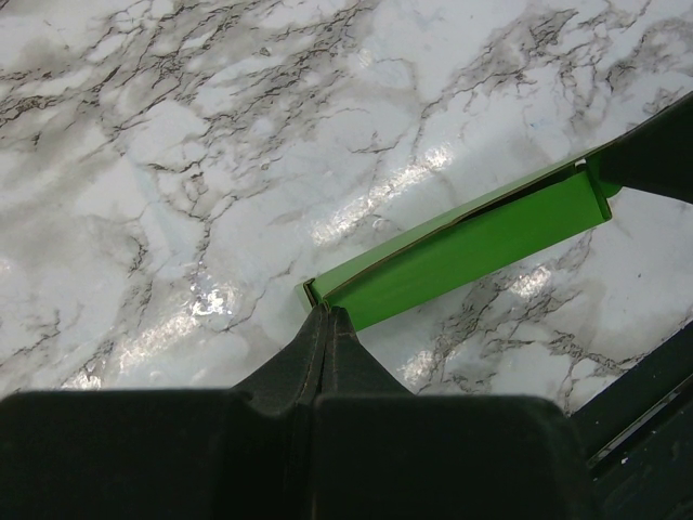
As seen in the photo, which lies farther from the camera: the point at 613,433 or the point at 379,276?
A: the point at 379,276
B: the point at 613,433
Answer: B
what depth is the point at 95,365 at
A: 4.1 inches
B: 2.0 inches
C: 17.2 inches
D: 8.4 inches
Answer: D
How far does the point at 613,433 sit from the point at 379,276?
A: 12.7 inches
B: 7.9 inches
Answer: B
